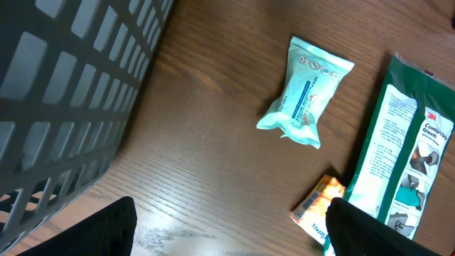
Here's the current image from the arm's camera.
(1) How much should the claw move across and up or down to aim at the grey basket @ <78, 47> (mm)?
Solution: Move 76 mm to the left and 58 mm up to align with the grey basket @ <78, 47>.
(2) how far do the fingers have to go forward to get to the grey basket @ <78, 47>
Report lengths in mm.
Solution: Something like 52 mm.
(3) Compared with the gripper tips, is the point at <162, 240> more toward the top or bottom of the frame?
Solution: The point at <162, 240> is closer to the bottom edge than the gripper tips.
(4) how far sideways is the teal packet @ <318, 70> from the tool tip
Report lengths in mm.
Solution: 109 mm to the right, roughly.
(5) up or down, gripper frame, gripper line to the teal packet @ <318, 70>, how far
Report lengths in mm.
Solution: Go 12 mm up.
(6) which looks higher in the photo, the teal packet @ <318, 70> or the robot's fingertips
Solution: In the photo, the teal packet @ <318, 70> appears higher than the robot's fingertips.
